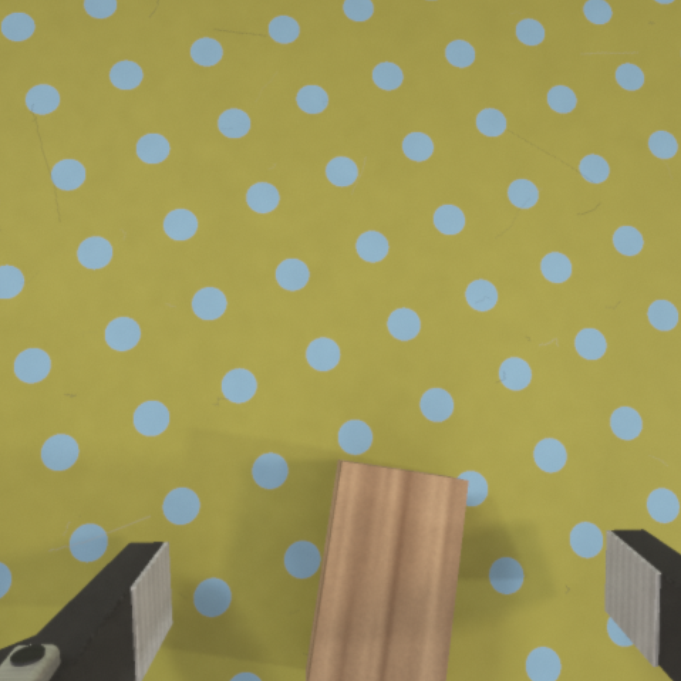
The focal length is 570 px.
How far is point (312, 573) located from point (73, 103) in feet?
0.468

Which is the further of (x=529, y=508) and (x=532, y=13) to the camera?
(x=532, y=13)

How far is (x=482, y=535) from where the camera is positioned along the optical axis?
14.6 cm

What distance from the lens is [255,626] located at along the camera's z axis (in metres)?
0.140

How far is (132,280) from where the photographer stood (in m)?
0.154

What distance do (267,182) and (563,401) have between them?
3.99 inches

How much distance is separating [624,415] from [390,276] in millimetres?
75

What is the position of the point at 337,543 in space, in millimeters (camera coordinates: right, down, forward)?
(-1, 44, 123)

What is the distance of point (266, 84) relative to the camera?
6.56 inches

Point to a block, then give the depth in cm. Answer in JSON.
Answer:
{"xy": [385, 594], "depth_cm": 12.2}

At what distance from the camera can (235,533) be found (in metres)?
0.144

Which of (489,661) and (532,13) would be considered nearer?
(489,661)

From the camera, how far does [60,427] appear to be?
5.76 inches

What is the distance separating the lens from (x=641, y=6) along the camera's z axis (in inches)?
7.01

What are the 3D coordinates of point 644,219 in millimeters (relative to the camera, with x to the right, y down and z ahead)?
(89, -35, 165)

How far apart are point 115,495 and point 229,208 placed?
0.265 ft

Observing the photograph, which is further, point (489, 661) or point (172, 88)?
point (172, 88)

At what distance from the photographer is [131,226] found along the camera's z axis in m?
0.157
